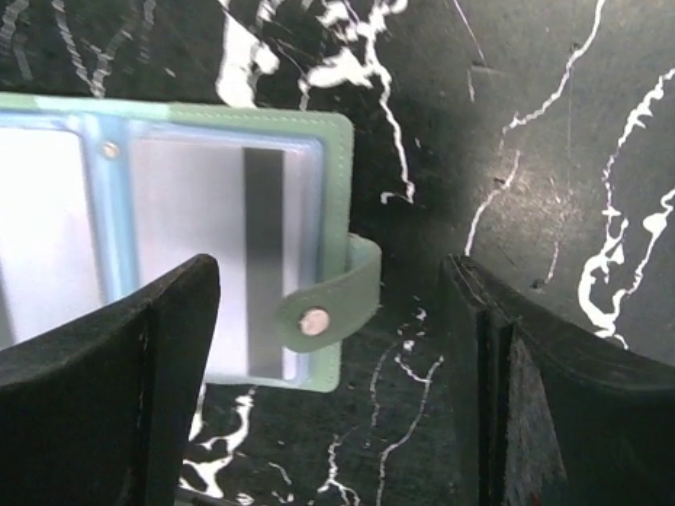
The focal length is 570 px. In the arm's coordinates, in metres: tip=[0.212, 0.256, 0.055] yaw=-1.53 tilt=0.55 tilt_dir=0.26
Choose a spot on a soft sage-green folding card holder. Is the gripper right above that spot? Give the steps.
Soft sage-green folding card holder: at (45, 206)
Spot straight below the gripper: (345, 210)
Gap right in the picture ≈ -0.100 m
Gap up in the picture ≈ -0.001 m
Picture right, in the arm's axes = (cos(yaw), sin(yaw)) = (cos(-1.53), sin(-1.53)) = (0.041, -0.999)
Picture up, in the arm's axes = (-sin(yaw), cos(yaw)) = (0.999, 0.041)
Move = gap right × picture right + gap up × picture up = -0.100 × (0.041, -0.999) + (-0.001) × (0.999, 0.041) = (-0.005, 0.100) m
Goal = tip + move = (0.212, 0.256) + (-0.005, 0.100) = (0.207, 0.356) m
Distance to move = √((-0.005)² + 0.100²) = 0.100 m
Lined up (within 0.02 m)? 0.100 ≥ 0.02, so no
